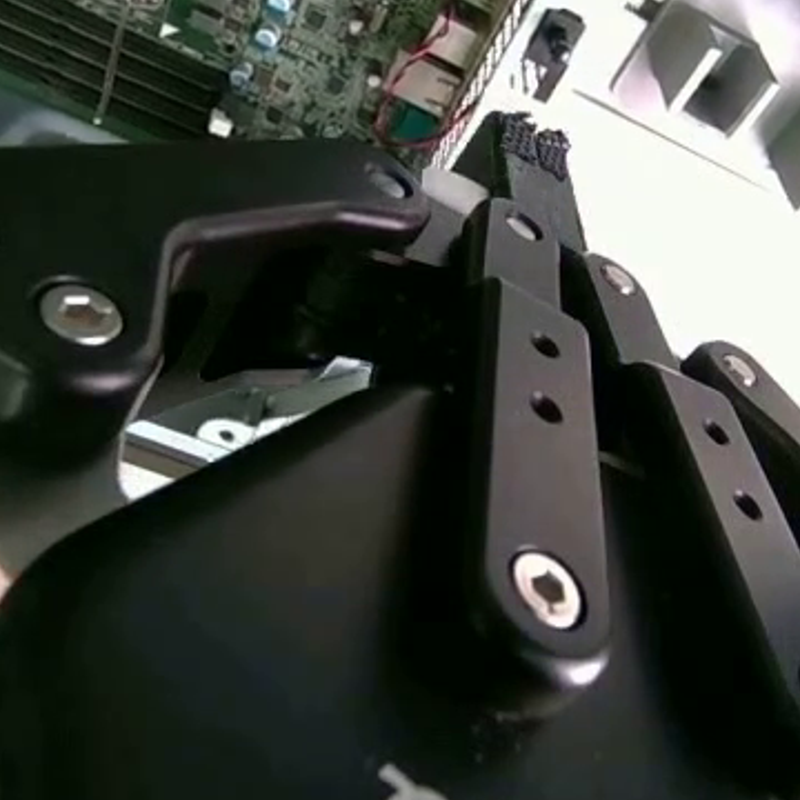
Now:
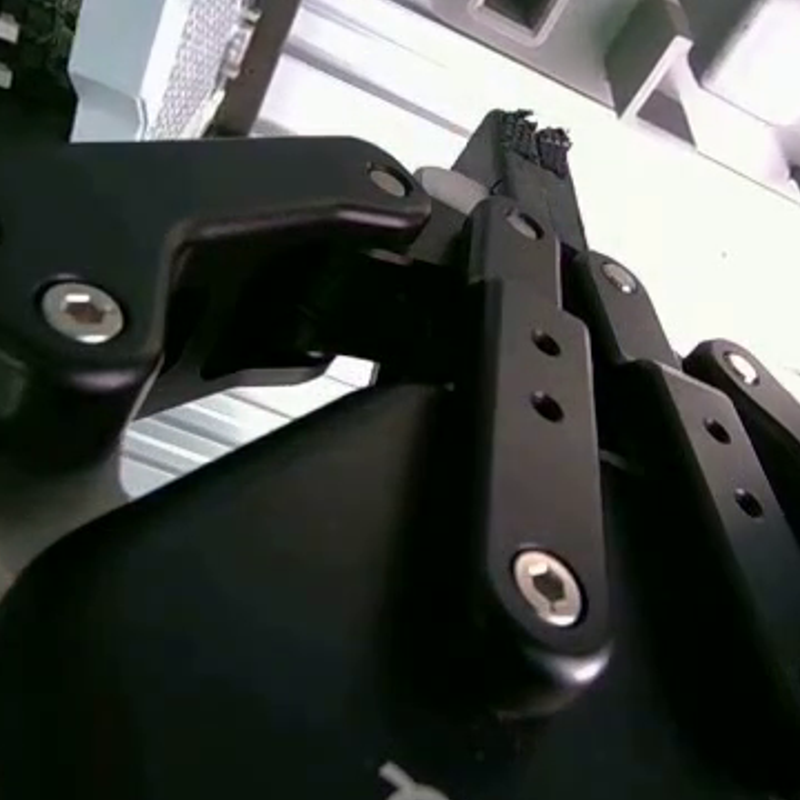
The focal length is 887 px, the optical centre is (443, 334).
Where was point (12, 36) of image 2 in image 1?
[224, 132]
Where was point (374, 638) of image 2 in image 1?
on the gripper
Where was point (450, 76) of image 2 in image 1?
[620, 162]
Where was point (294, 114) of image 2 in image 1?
hidden
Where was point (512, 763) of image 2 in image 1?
on the gripper
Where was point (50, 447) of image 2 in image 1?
on the gripper
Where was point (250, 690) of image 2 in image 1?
on the gripper
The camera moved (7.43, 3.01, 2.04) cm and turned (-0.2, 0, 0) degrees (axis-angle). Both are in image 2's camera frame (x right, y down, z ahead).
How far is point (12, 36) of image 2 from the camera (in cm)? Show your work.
Match in image 1: (224, 132)
Lens distortion: small
With the camera's turn undone = (224, 132) rotated by (0.2, 0, 0) degrees = (224, 129)
Shift in x = 224 - 12 = 212 px
Pixels from centre = 224 - 443 = -219 px
Depth = (focal length * move right - pixels from centre * move ahead) / shift = (887 * 7.43 - (-219) * 2.04) / 212 = (6590.41 - (-446.76)) / 212 = 7037.17 / 212 = 33.2 cm
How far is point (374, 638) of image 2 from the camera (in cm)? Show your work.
Match in image 1: it moves with the camera, so can't triangulate
Estimated depth ≈ 6.7 cm
